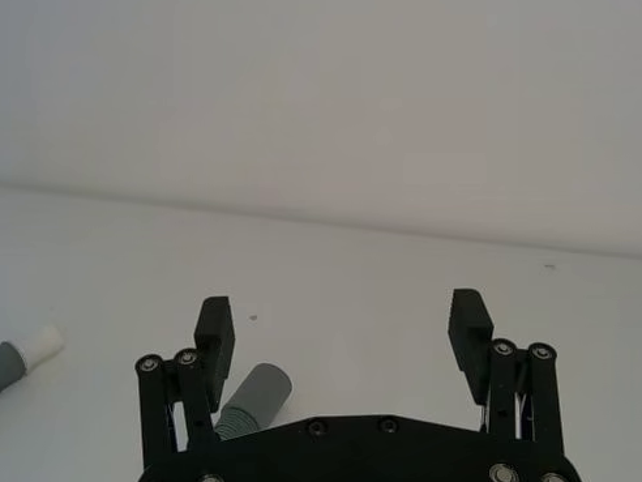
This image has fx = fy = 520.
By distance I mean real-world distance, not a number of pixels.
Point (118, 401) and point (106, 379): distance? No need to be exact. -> 2 cm
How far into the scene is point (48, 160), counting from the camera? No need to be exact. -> 57 cm
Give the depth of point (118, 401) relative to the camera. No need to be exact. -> 32 cm
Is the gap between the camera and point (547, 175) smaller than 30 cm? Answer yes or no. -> no
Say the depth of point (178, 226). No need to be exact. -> 49 cm
